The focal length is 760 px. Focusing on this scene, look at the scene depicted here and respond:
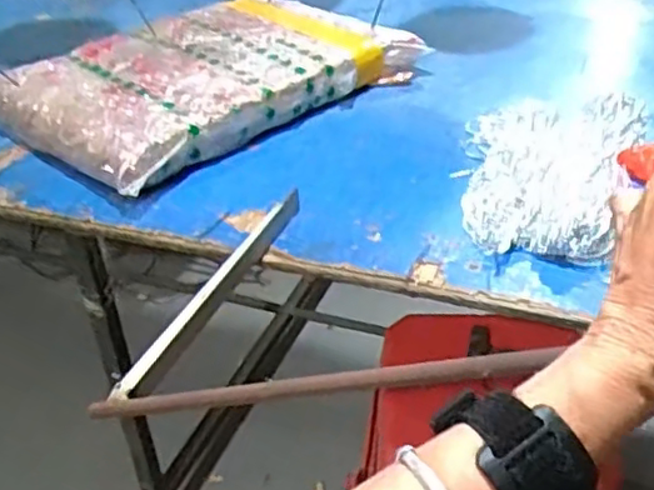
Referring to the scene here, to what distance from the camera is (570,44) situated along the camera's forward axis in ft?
4.201

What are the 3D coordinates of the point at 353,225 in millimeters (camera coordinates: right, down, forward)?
(29, -21, 831)

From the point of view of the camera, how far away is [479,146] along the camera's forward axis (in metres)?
0.973

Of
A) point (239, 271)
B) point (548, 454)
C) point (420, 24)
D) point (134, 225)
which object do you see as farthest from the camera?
point (420, 24)

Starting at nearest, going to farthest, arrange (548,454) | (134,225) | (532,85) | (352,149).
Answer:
(548,454) → (134,225) → (352,149) → (532,85)

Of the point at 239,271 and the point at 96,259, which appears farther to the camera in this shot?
the point at 96,259

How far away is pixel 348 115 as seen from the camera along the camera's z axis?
1099 mm

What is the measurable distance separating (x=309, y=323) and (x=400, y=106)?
836 mm

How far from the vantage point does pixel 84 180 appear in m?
0.915

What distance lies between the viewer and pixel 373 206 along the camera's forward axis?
2.824 ft

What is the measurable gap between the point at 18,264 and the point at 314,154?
1459 mm

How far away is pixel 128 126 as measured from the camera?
0.923 m

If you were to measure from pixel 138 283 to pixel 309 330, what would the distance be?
46.2 centimetres

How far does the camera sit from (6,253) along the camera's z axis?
6.896 feet

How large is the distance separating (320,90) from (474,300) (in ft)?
1.529

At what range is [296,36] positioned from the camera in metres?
1.152

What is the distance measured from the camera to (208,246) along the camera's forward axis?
2.684 feet

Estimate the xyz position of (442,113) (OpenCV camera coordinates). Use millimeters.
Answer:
(163, -186, 1084)

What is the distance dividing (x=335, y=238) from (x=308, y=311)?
1.025 m

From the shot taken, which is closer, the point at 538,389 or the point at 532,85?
the point at 538,389

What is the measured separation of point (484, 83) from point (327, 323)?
0.862m

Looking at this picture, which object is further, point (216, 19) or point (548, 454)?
point (216, 19)

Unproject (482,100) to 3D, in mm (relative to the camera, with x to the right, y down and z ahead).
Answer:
(225, -209, 1108)
